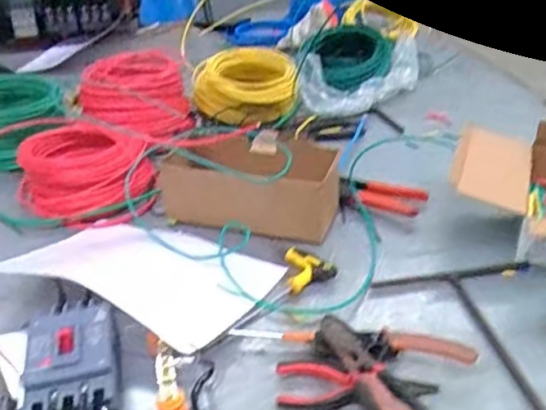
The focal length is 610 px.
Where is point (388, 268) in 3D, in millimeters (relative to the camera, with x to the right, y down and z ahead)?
(140, 77, 742)

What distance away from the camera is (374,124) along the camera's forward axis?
1.04 metres

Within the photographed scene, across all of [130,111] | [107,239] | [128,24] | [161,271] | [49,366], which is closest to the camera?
[49,366]

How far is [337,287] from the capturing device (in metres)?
0.70

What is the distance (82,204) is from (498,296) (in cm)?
54.9

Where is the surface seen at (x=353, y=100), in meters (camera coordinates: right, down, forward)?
(0.144, -0.186, 1.083)

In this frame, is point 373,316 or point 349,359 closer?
point 349,359

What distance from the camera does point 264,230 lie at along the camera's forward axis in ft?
2.61

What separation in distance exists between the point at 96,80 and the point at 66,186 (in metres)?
0.28

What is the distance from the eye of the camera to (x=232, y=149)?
0.85m

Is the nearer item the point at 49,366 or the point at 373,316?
the point at 49,366

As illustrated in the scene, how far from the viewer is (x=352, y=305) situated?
0.68 m

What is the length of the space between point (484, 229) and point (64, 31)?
3.802 ft

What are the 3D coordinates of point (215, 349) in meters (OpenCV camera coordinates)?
(-0.059, 0.150, 0.627)

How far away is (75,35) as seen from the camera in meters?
1.53

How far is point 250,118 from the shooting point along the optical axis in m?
1.02

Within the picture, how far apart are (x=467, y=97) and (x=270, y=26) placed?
58.3 cm

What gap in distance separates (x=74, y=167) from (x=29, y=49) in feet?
2.71

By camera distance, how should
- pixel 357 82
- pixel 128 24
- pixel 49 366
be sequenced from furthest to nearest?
pixel 128 24 → pixel 357 82 → pixel 49 366

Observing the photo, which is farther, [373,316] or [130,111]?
[130,111]

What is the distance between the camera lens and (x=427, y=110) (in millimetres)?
1115

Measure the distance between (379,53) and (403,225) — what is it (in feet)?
1.61

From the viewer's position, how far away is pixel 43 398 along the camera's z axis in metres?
0.51
